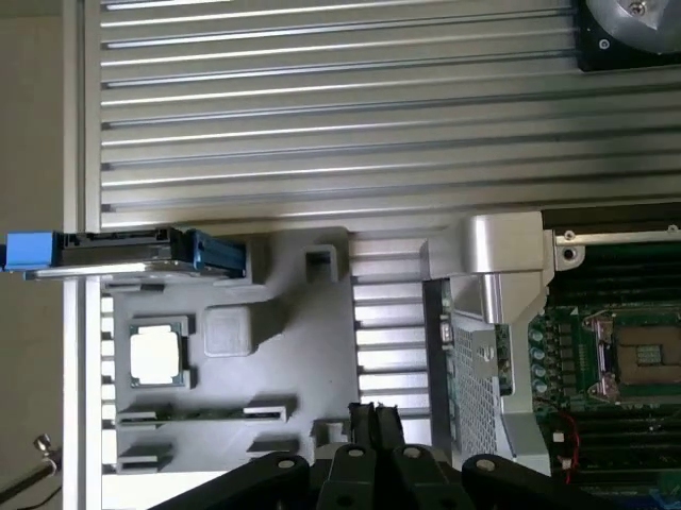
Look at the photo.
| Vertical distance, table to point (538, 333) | 2.3 cm |
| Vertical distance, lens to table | 37.7 cm |
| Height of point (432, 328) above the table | 1.9 cm |
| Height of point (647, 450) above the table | 2.1 cm |
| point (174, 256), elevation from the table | 15.2 cm |
